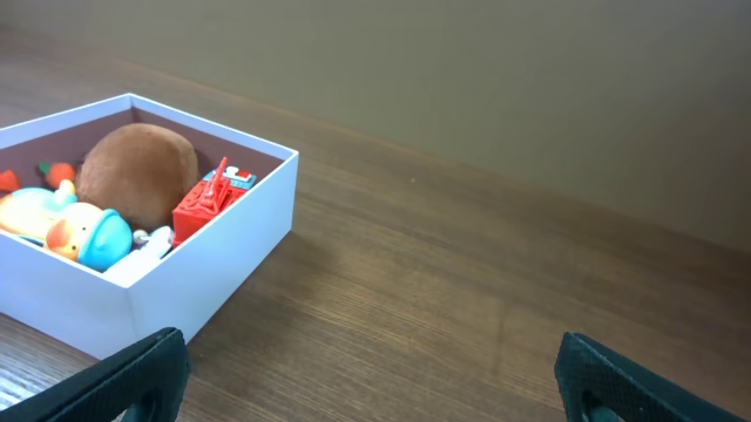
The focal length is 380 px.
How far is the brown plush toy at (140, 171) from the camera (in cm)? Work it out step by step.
True size ≈ 8.1 cm
Endpoints: (118, 212), (164, 128)
Apparent size = √((164 − 118)² + (212 − 128)²) = 96 px
Distance = focal length × true size / apparent size = 380 × 8.1 / 96 = 32.1 cm
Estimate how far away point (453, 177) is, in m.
0.57
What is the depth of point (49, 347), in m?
0.25
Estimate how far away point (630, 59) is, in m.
0.49
